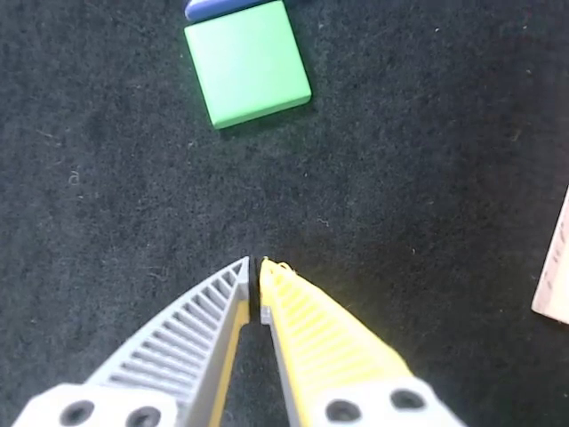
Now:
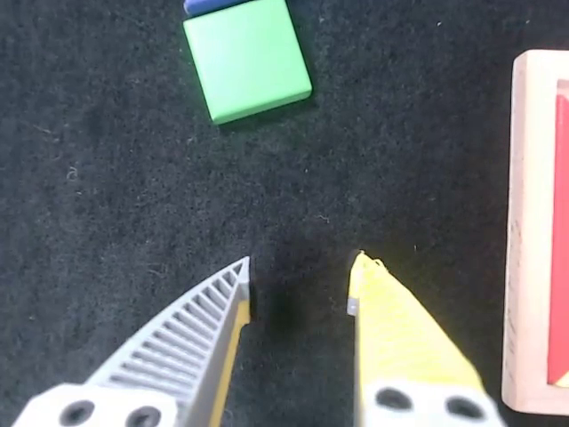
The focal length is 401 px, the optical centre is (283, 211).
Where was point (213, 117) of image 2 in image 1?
[214, 122]
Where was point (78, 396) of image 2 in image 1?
on the gripper
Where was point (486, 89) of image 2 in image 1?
[484, 94]
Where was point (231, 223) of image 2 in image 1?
[231, 227]
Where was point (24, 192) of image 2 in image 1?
[26, 196]
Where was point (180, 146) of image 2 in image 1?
[180, 150]
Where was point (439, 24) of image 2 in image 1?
[437, 30]
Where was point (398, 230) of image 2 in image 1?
[397, 234]
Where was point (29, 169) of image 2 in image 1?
[32, 173]
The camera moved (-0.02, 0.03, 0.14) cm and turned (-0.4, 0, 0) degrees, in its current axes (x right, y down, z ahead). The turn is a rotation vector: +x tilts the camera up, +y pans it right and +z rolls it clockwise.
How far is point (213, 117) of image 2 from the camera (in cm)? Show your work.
In image 1: (214, 122)
Lens distortion: small
Without the rotation = (214, 122) rotated by (0.4, 0, 0) degrees = (214, 119)
Disparity in y = 119 - 117 = 2 px, too small to triangulate
Estimated depth ~ 15.0 cm
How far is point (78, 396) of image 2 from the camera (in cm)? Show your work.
In image 1: it moves with the camera, so can't triangulate
Estimated depth ~ 7.5 cm
